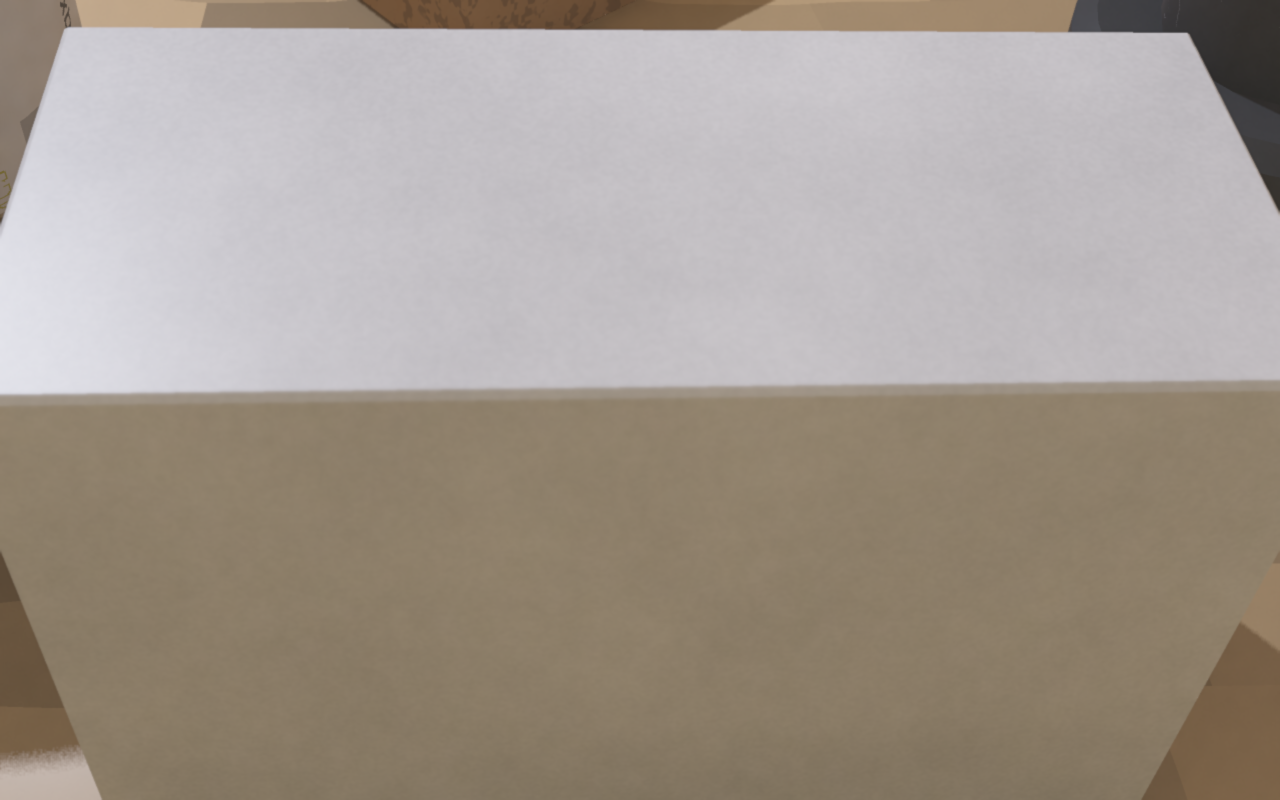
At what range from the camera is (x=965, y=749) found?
0.214 meters

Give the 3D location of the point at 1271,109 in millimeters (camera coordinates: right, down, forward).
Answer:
(114, -52, 286)

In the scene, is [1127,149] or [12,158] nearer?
[1127,149]

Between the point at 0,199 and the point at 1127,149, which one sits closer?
the point at 1127,149

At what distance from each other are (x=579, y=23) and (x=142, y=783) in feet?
0.669

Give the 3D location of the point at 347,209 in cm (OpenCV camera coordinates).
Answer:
(-3.2, -2.1, 17.5)

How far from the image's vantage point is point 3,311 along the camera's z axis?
16.2cm

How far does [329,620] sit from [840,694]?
65mm

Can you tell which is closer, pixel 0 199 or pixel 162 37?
pixel 162 37

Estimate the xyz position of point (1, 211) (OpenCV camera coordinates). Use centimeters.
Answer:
(-11.8, -3.5, 29.5)

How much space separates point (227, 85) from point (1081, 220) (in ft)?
0.331

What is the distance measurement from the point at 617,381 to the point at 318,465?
0.032 metres

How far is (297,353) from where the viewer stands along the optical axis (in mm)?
160

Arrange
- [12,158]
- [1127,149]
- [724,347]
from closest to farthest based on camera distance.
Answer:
[724,347]
[1127,149]
[12,158]

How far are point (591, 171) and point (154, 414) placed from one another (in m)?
0.056

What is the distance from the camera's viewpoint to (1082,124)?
7.56 inches

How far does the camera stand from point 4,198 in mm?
294

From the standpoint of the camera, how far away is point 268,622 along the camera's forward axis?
183 mm

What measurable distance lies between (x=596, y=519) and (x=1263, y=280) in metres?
0.077

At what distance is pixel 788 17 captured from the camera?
1.186 feet

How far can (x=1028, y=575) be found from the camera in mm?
185

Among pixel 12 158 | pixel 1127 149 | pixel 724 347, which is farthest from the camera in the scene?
pixel 12 158

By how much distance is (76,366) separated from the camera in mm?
157
